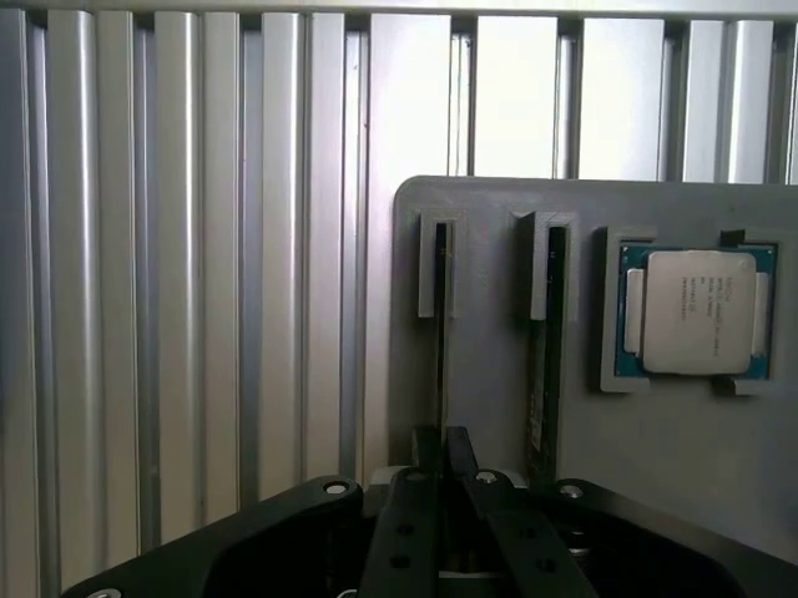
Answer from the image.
Query: How wide is the processor chip at column 700, row 310 where the fingers would close on it, in inches? Reply in plain English.
Result: Width-wise, the processor chip at column 700, row 310 comes in at 1.5 inches.
Query: distance from camera to the processor chip at column 700, row 310, in inches? Reply in plain English.
Result: Looking through the camera, the processor chip at column 700, row 310 is about 6.5 inches away.
